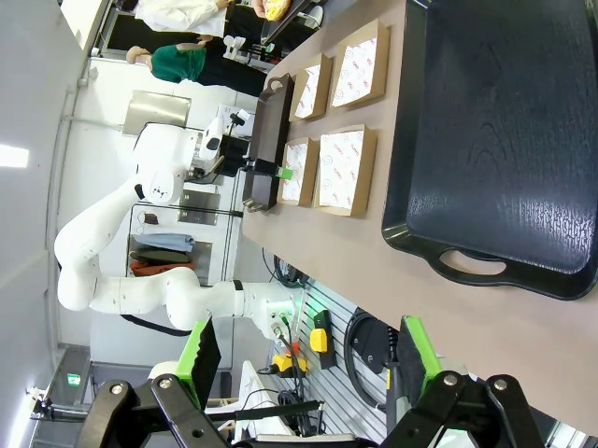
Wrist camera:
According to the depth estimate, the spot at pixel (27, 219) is 240 cm from the camera.
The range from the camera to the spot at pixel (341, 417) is 74 cm.
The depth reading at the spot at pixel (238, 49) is 257 cm.
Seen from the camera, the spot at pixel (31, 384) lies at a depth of 236 cm.
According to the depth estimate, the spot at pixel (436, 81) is 39 cm from the camera.
